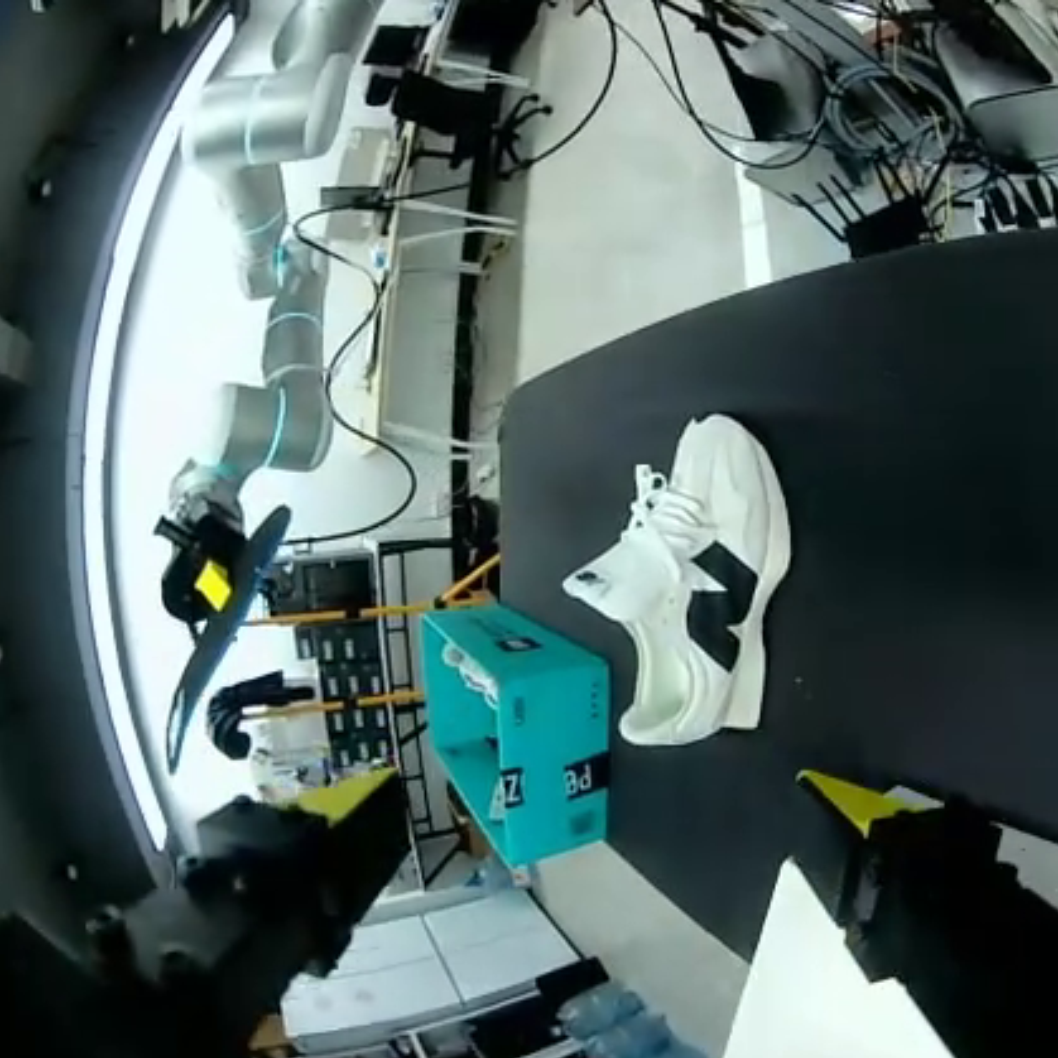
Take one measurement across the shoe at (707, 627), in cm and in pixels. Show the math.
Physical size ≈ 25.4 cm
Endpoints: (645, 465), (746, 729)
Size in pixels = √((746 − 645)² + (729 − 465)²) = 283 px
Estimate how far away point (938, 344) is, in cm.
27.9
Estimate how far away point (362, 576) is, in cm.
281.1
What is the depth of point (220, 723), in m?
2.176
